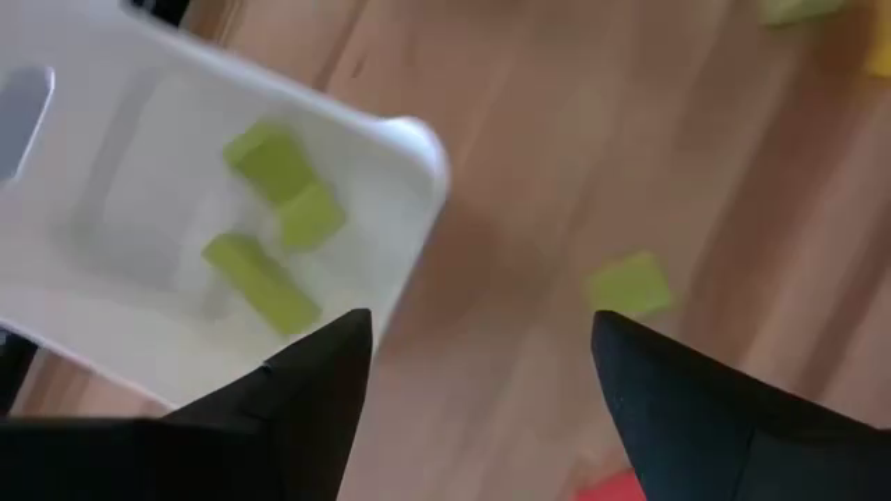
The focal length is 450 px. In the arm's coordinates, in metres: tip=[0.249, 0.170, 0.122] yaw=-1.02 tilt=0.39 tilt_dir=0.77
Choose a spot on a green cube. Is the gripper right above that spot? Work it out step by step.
Green cube: pixel (233, 252)
Where the gripper would land: (491, 297)
Gap right in the picture ≈ -0.127 m
Gap up in the picture ≈ 0.024 m
Picture right, in the arm's axes = (cos(yaw), sin(yaw)) = (cos(-1.02), sin(-1.02)) = (0.523, -0.852)
Picture up, in the arm's axes = (-sin(yaw), cos(yaw)) = (0.852, 0.523)
Move = gap right × picture right + gap up × picture up = -0.127 × (0.523, -0.852) + 0.024 × (0.852, 0.523) = (-0.046, 0.121) m
New position = tip + move = (0.249, 0.170) + (-0.046, 0.121) = (0.203, 0.291) m
Distance to move = √((-0.046)² + 0.121²) = 0.129 m
Lined up (within 0.02 m)? 0.129 ≥ 0.02, so no
